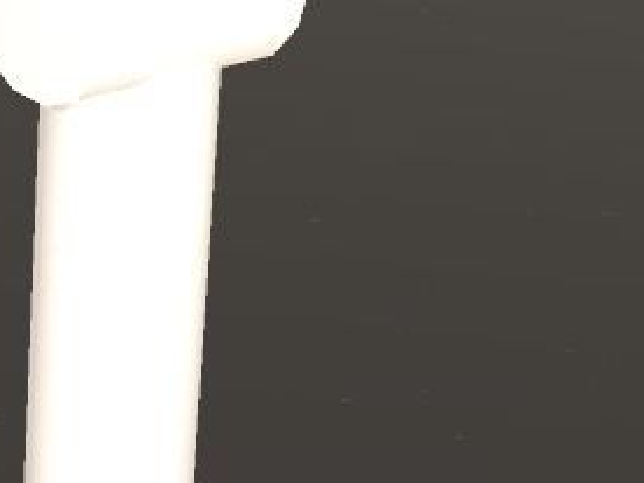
Distance of pixel (94, 190) from the lens? Report lengths in cm. Round it. -> Approximately 102 centimetres.
Tell me how far into the scene pixel (185, 82) sits, measured from the camera. Report lengths in cm. Round it. -> It's about 101 centimetres away.
Can you estimate how far pixel (152, 108) is from pixel (94, 190)? Report lengths in cm. Round it. -> I get 4 centimetres.
How far is pixel (150, 351) away from pixel (31, 365)? Report lengths in cm. Round it. -> 5 centimetres
How far do you reckon pixel (185, 82) is from pixel (78, 225)? Report lengths in cm. Round it. -> The distance is about 7 centimetres.
So how far away from us is pixel (31, 365) in this picture? Report lengths in cm. Round it. -> Around 107 centimetres.
Give me the range from the camera to pixel (164, 281). Report lengths in cm. Round it. -> Looks like 104 centimetres.
